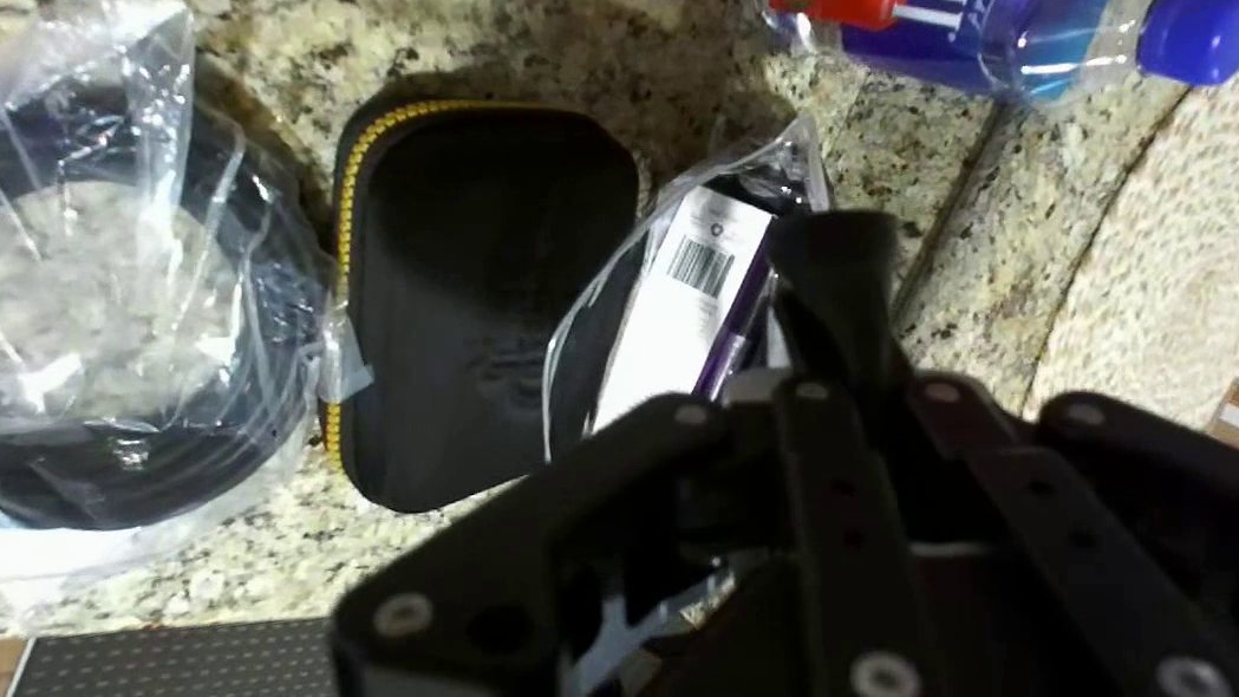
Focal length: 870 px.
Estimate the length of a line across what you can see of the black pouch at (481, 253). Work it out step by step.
Real span ≈ 13.3 cm
Edge pixels: (464, 497), (493, 103)
Apparent span = sqrt((493 - 464)^2 + (497 - 103)^2) = 395 px
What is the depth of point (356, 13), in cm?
27.1
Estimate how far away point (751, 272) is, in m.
0.359
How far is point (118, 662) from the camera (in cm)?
121.6
